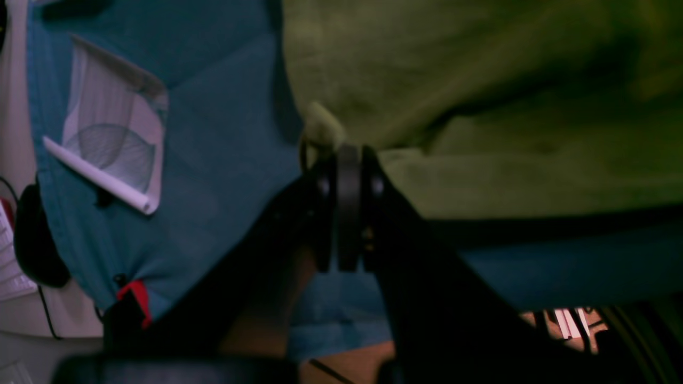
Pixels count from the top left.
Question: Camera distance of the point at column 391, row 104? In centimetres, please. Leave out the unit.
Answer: 14.0

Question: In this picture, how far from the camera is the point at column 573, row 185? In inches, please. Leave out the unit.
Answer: 4.6

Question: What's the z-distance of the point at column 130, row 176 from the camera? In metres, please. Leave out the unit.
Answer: 0.232

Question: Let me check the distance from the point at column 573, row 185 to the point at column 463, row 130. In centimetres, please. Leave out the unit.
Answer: 4.9

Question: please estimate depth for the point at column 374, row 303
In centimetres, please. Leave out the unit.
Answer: 16.2

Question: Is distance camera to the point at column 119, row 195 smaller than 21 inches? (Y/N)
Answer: Y

